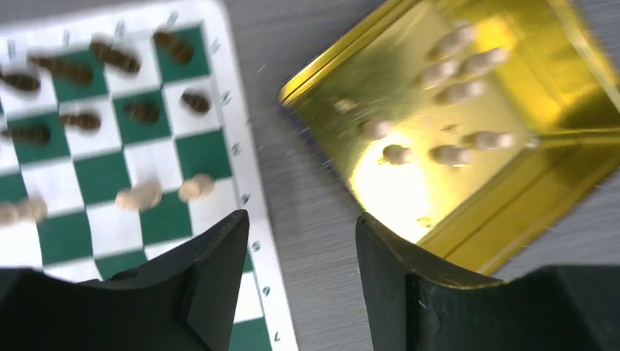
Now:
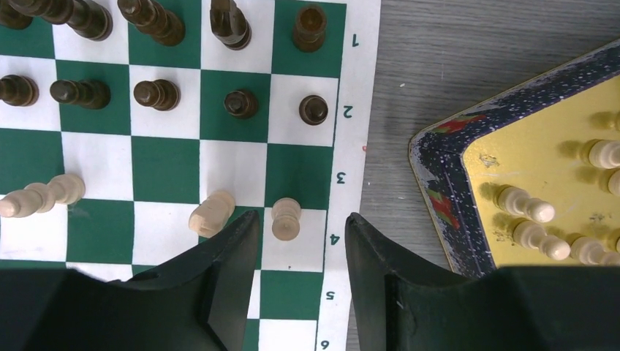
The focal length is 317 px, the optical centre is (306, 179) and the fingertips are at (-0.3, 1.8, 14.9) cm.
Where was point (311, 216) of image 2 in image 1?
[222, 185]
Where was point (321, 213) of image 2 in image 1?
[228, 179]
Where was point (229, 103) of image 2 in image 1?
[137, 114]
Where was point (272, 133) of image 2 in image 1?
[175, 128]
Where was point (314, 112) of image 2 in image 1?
[202, 104]
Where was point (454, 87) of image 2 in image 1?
[301, 58]
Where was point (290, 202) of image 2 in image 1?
[202, 177]
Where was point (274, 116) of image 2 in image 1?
[173, 115]
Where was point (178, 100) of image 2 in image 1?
[100, 121]
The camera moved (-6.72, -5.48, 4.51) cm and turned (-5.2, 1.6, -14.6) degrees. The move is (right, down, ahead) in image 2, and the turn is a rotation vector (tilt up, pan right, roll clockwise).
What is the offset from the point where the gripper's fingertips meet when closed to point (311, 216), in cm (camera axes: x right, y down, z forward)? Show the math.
Same point in image 1: (222, 185)
Lens distortion: small
With the camera's turn undone = (222, 185) rotated by (5.2, -1.6, 14.6) degrees = (217, 134)
Disparity in x = 217 − 311 = -94 px
Pixels from centre = 217 − 306 = -89 px
Depth = (focal length × move right − pixels from centre × move ahead) ÷ disparity = (317 × (-6.72) − (-89) × 4.51) ÷ (-94) = (-2130.24 − (-401.39)) ÷ (-94) = -1728.85 ÷ (-94) = 18.4 cm
Right of the camera = (x − centre x) × depth ÷ focal length = (311 − 306) × 18.4 ÷ 317 = 0.3 cm
Down from the camera = (y − centre y) × depth ÷ focal length = (216 − 179) × 18.4 ÷ 317 = 2.1 cm
Offset = (right, down, depth) − fingertips = (0.3, 2.1, 18.4) − (-0.3, 1.8, 14.9) = (0.6, 0.3, 3.5) cm
Between the fingers? no
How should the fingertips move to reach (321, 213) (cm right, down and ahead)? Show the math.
Same point in image 1: (228, 179)
Lens distortion: small
With the camera's turn undone = (228, 179) rotated by (5.2, -1.6, 14.6) degrees = (224, 129)
Disparity in x = 224 − 321 = -97 px
Pixels from centre = 224 − 306 = -82 px
Depth = (focal length × move right − pixels from centre × move ahead) ÷ disparity = (317 × (-6.72) − (-82) × 4.51) ÷ (-97) = (-2130.24 − (-369.82)) ÷ (-97) = -1760.42 ÷ (-97) = 18.1 cm
Right of the camera = (x − centre x) × depth ÷ focal length = (321 − 306) × 18.1 ÷ 317 = 0.9 cm
Down from the camera = (y − centre y) × depth ÷ focal length = (213 − 179) × 18.1 ÷ 317 = 1.9 cm
Offset = (right, down, depth) − fingertips = (0.9, 1.9, 18.1) − (-0.3, 1.8, 14.9) = (1.2, 0.1, 3.2) cm
Between the fingers? no
